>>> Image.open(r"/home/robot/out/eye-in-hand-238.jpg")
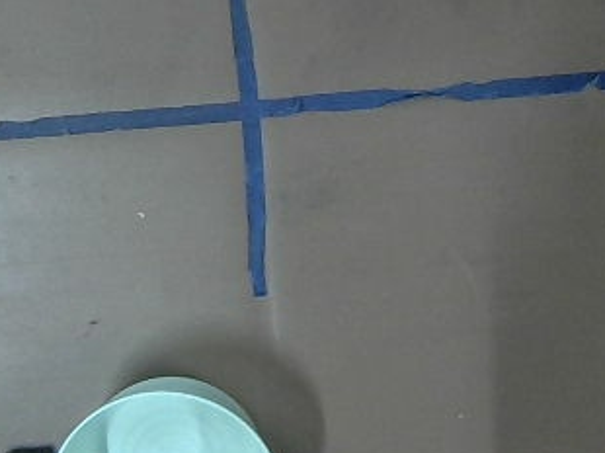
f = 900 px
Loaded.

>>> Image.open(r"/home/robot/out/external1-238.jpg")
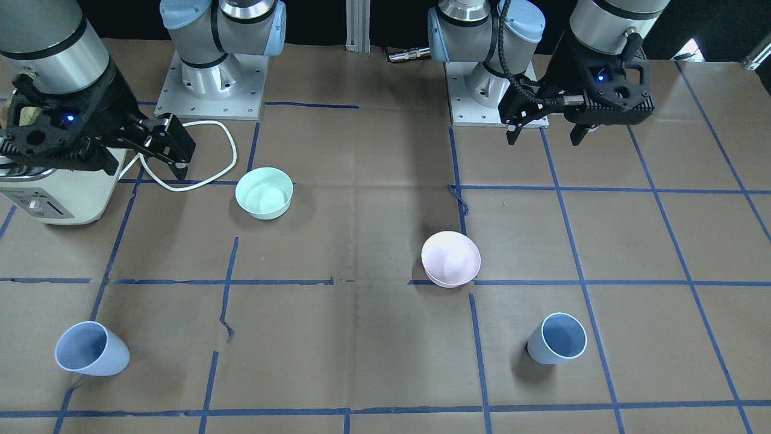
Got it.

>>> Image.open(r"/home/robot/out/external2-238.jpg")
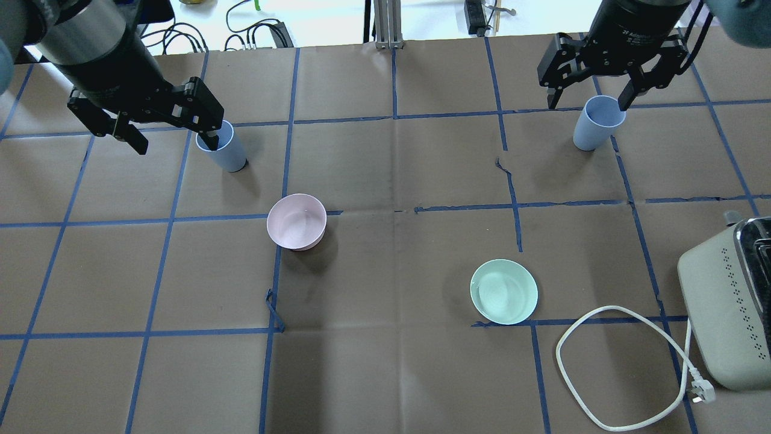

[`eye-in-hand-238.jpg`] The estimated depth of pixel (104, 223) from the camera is 18.8 in.
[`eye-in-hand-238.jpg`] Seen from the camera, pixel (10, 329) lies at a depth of 19.4 in.
